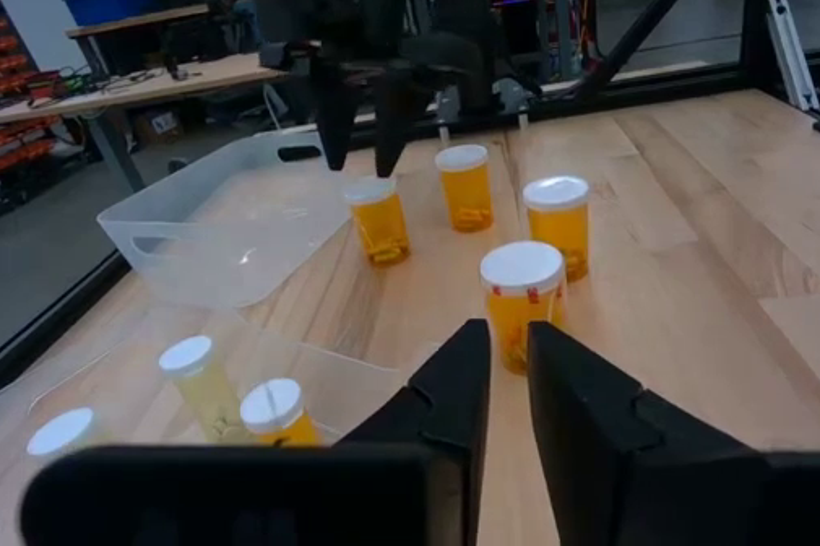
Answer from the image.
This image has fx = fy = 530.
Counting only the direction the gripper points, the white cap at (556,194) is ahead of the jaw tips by 25.6 cm.
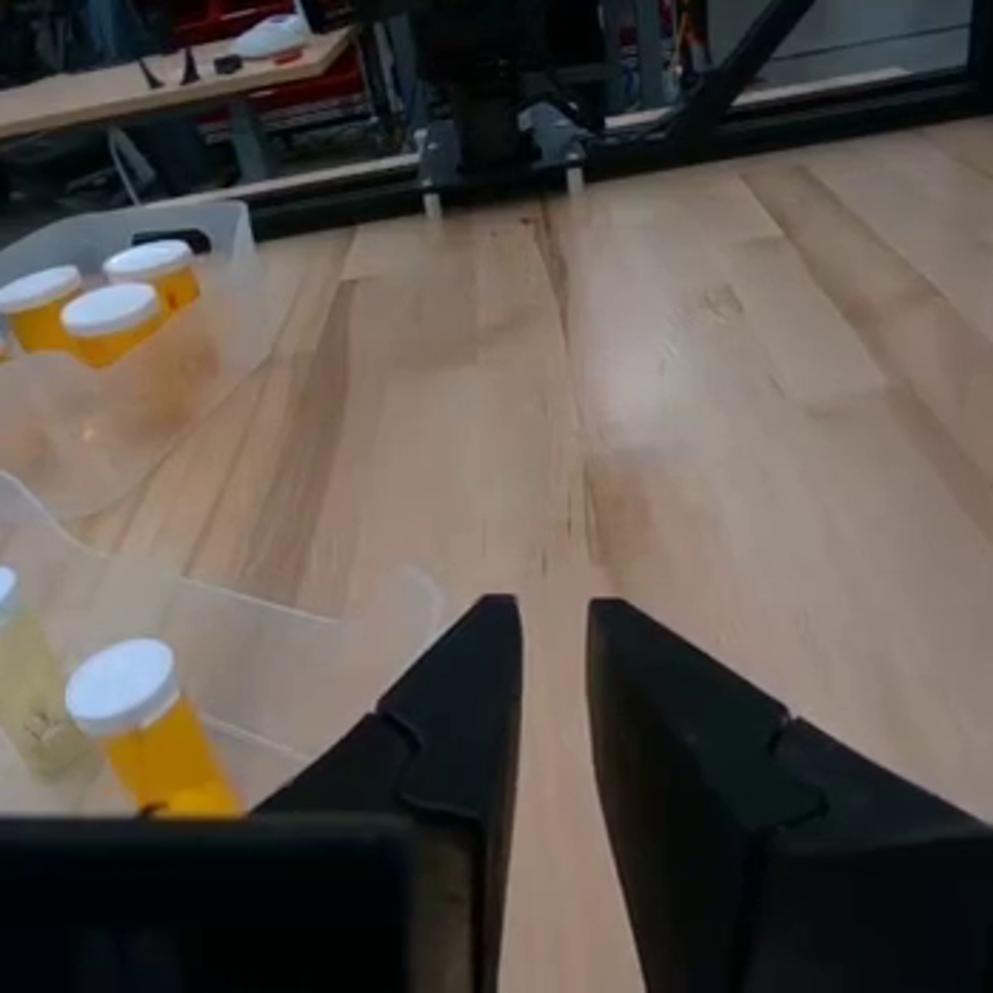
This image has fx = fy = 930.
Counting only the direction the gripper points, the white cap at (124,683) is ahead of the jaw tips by 9.4 cm.
